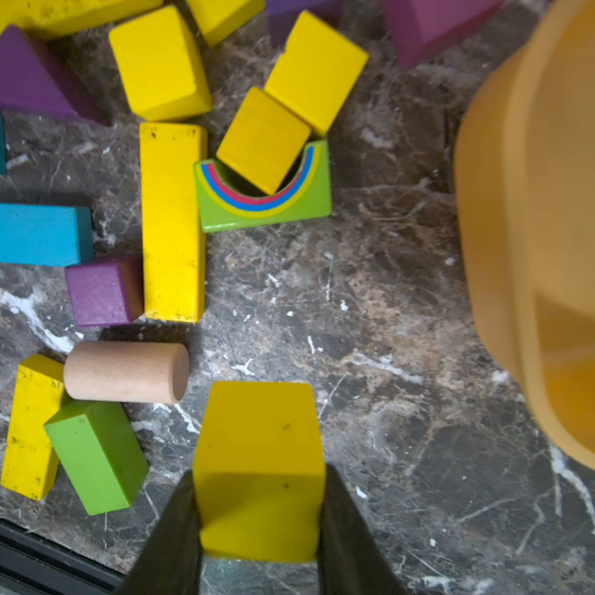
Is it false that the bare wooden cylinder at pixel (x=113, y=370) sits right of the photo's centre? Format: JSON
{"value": "yes"}
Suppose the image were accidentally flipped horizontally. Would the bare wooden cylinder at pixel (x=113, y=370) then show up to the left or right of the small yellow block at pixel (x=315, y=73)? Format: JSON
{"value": "right"}
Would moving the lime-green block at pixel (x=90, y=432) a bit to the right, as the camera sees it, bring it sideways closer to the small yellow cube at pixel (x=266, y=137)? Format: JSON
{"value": "yes"}
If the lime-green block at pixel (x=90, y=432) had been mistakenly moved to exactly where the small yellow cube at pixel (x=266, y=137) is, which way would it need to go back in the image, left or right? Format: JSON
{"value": "left"}
